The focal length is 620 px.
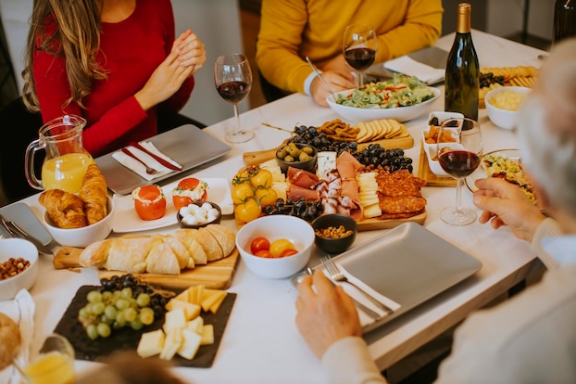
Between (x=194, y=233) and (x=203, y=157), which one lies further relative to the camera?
(x=203, y=157)

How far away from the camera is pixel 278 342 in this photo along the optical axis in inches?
51.1

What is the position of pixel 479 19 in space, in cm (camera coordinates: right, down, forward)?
(155, -140, 503)

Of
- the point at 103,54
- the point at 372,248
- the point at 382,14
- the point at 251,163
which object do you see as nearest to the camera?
the point at 372,248

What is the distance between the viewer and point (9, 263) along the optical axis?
4.96 ft

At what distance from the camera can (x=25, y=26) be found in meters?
3.20

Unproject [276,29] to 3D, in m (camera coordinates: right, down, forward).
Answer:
(-0.05, -0.73, 2.79)

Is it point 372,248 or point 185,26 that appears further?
point 185,26

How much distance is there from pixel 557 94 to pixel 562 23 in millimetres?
1604

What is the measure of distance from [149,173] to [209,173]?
0.62 feet

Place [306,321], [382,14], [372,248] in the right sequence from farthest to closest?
[382,14]
[372,248]
[306,321]

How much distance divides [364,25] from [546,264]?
1220 millimetres

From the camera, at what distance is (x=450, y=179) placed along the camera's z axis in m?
1.80

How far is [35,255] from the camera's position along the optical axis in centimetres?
154

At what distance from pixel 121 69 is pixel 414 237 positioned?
55.3 inches

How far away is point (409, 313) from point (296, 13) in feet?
5.92

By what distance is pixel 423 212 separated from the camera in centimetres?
164

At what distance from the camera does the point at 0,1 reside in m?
3.15

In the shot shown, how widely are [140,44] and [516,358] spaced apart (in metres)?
1.95

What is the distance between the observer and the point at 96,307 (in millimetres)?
1337

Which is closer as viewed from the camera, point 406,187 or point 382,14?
point 406,187

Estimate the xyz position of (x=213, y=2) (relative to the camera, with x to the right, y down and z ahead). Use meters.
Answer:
(-0.43, -1.10, 3.60)

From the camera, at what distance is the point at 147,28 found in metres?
2.48
